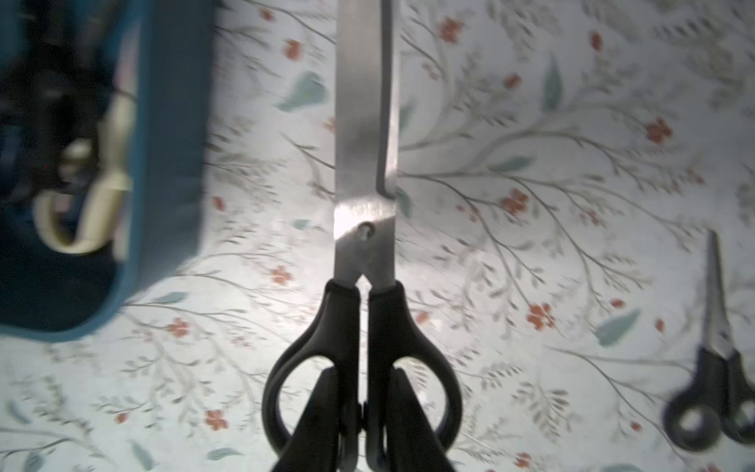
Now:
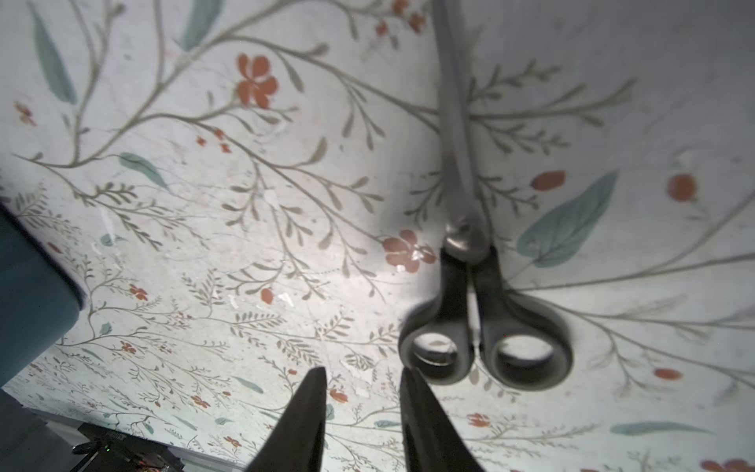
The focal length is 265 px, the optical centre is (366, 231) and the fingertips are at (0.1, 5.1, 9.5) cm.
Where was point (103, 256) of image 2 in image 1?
[277, 233]
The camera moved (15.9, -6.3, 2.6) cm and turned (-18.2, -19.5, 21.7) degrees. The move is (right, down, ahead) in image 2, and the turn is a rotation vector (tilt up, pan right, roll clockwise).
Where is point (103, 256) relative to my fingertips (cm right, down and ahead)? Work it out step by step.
Same point in image 1: (277, 233)
Lens distortion: small
Without the rotation = (277, 233) rotated by (18.2, 19.5, -21.7) degrees = (359, 166)
Disparity in x = 359 - 103 = 256 px
Pixels from centre = 359 - 366 = -7 px
Depth = (focal length * move right - pixels from centre * move ahead) / disparity = (265 * 15.9 - (-7) * 2.6) / 256 = (4213.5 - (-18.2)) / 256 = 4231.7 / 256 = 16.5 cm
Right of the camera = (x - centre x) * depth / focal length = (103 - 366) * 16.5 / 265 = -16.4 cm
Down from the camera = (y - centre y) * depth / focal length = (256 - 231) * 16.5 / 265 = 1.6 cm
Offset = (right, down, depth) - fingertips = (-16.4, 1.6, 16.5) - (0.1, 5.1, 9.5) = (-16.5, -3.5, 7.0) cm
Between the fingers? no
